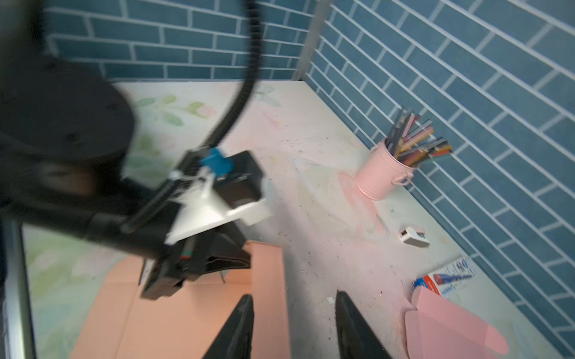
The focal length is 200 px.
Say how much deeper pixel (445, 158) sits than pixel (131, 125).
42.0 centimetres.

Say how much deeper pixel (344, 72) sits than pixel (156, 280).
51.8 centimetres.

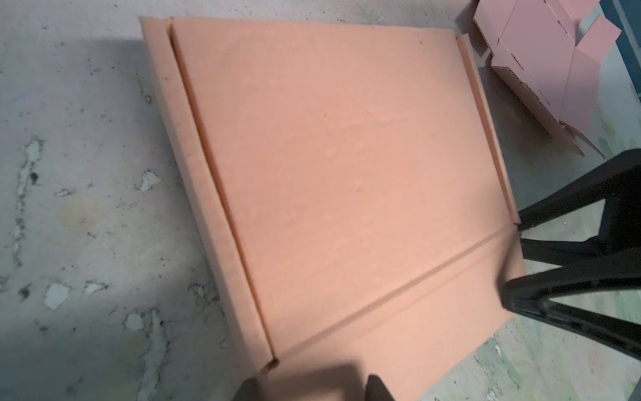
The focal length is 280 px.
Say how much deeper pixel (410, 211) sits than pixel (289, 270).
3.2 centimetres.

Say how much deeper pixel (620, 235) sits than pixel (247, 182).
6.9 centimetres.

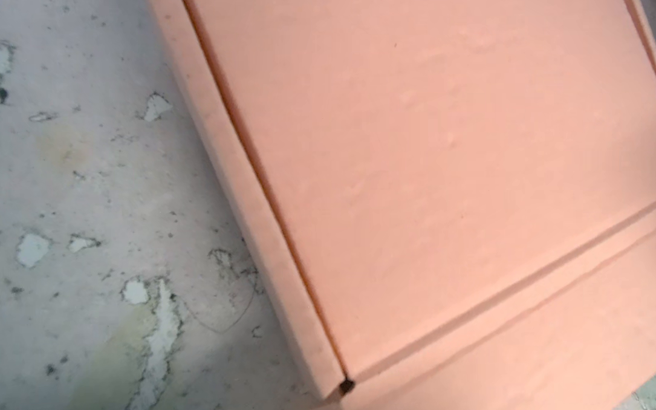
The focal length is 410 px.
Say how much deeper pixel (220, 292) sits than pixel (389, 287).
3.3 centimetres.

